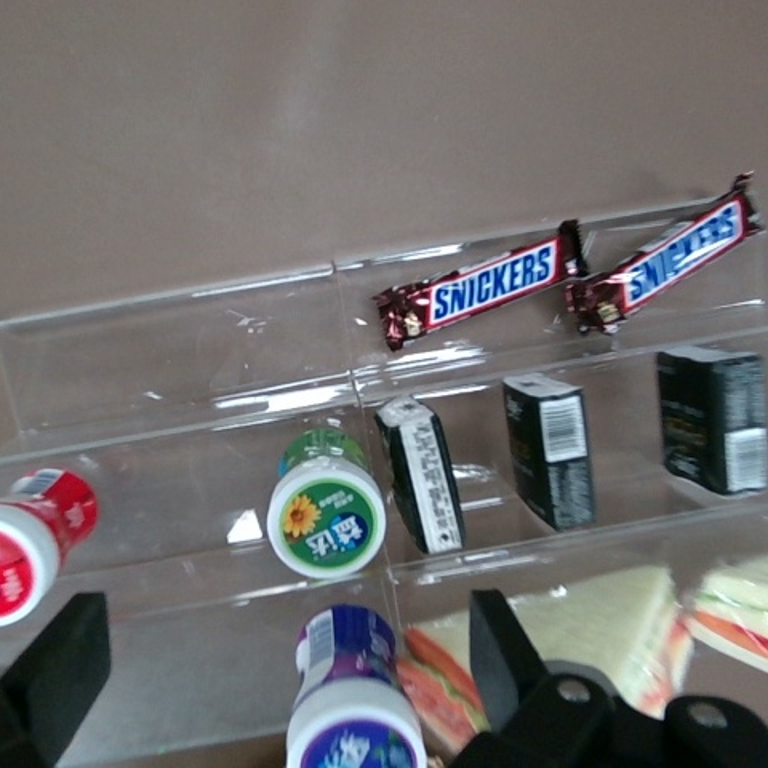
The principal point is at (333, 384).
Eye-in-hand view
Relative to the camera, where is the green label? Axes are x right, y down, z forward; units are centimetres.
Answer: (-0.3, 6.0, 28.5)
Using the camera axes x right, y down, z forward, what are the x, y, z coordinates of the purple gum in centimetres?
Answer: (0.7, 12.5, 23.4)
